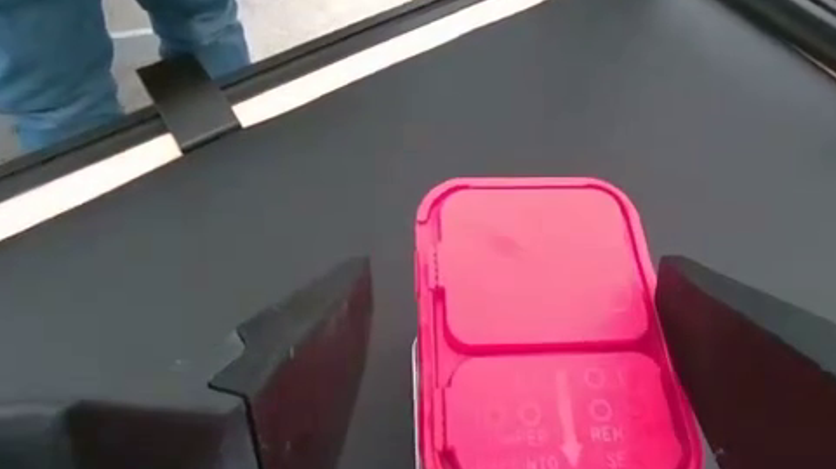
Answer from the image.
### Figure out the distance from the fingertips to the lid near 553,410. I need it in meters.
0.026 m

